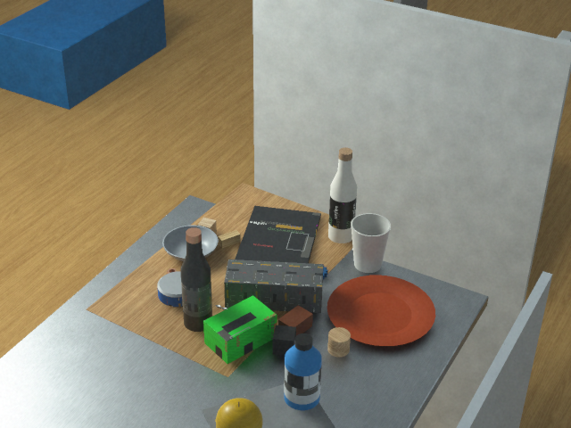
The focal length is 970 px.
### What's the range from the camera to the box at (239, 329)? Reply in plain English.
Depth: 1.90 m.

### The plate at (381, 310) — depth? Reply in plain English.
It's about 2.04 m away.

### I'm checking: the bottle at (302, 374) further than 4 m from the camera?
no

